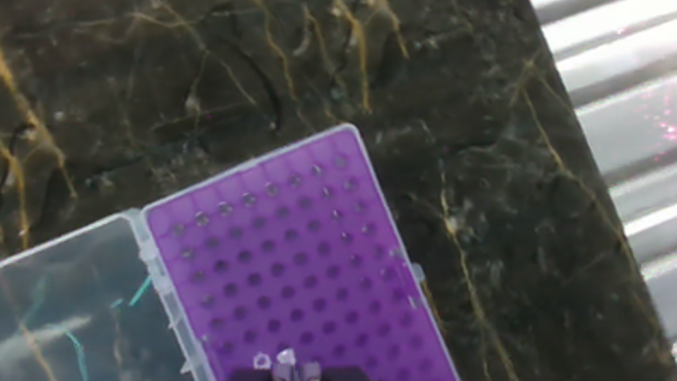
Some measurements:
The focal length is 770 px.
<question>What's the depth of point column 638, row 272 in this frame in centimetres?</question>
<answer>35.1</answer>
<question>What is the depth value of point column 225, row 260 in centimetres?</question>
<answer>26.8</answer>
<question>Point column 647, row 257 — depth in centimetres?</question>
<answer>35.3</answer>
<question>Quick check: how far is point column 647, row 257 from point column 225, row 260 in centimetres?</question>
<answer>19.7</answer>
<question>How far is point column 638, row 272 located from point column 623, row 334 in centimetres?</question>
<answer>2.8</answer>
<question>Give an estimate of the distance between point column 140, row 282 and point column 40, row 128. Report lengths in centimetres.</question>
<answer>7.2</answer>
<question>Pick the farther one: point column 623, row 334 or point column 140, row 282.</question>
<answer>point column 623, row 334</answer>
